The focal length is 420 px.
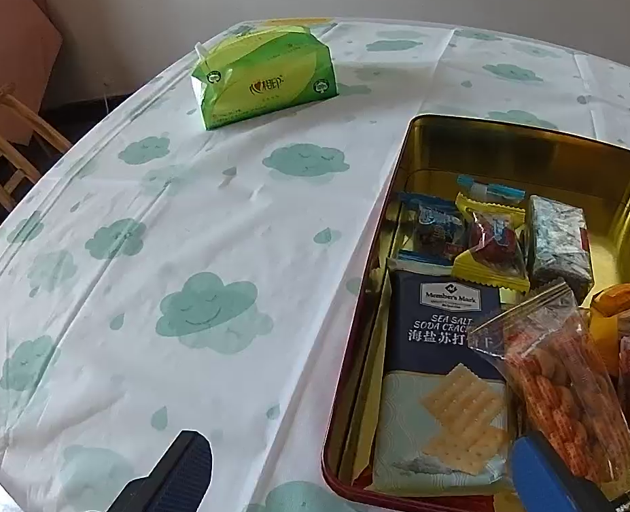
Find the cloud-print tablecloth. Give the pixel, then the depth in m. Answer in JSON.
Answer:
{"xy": [202, 268], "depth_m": 0.273}

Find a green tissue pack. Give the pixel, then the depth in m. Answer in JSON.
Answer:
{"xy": [263, 81], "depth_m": 0.371}

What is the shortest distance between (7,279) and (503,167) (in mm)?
435

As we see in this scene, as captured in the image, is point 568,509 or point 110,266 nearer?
point 568,509

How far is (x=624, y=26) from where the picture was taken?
0.79 metres

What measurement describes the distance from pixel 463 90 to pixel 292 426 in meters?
0.35

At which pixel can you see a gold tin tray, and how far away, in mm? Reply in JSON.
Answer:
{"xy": [555, 160], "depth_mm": 252}

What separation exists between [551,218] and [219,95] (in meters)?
0.30

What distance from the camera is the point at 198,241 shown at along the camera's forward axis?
0.29 metres

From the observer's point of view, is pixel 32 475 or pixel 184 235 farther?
pixel 184 235

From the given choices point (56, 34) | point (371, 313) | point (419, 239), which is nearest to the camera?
point (371, 313)

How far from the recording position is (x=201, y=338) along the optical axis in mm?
236

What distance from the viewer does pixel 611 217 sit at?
24.8 centimetres

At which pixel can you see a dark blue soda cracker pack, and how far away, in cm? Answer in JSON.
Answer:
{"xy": [443, 377], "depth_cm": 16.3}

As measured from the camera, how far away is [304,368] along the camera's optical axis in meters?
0.21

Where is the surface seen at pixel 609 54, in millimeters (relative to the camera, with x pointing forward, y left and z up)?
(873, -795, 617)

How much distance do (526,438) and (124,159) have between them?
0.43 m

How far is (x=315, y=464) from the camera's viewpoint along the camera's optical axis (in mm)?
178

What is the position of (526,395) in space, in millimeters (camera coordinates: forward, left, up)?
(146, -85, -54)

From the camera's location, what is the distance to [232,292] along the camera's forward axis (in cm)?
25.5

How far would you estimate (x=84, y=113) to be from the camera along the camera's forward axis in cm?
200.4
